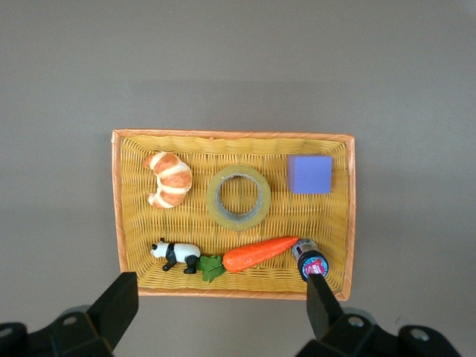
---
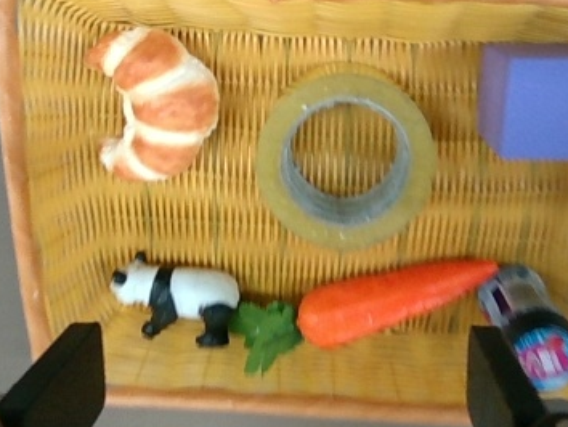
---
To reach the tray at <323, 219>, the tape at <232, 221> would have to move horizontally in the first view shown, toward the right.
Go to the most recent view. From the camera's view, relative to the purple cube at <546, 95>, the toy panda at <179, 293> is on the left.
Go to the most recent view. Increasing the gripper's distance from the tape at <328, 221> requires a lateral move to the left.
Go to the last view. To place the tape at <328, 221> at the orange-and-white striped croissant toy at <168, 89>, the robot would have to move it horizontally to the left in the image.
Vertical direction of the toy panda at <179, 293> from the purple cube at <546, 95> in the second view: down
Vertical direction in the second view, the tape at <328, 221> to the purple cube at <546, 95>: up.
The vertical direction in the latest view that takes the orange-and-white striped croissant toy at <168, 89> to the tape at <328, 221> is down.
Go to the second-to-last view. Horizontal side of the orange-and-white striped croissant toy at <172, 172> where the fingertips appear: right
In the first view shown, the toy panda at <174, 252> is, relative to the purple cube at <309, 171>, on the left.
